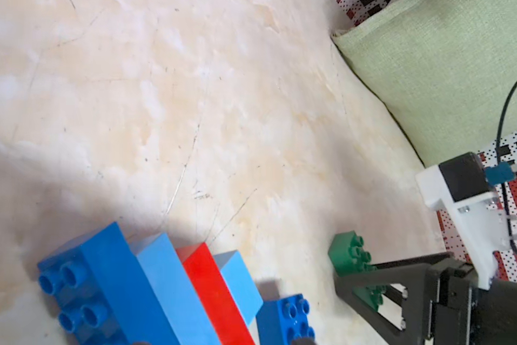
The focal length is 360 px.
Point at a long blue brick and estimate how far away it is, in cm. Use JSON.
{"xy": [93, 276], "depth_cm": 13.4}
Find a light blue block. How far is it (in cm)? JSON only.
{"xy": [154, 251], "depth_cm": 15.6}
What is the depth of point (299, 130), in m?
0.361
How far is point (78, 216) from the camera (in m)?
0.169
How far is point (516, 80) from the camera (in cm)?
53.3
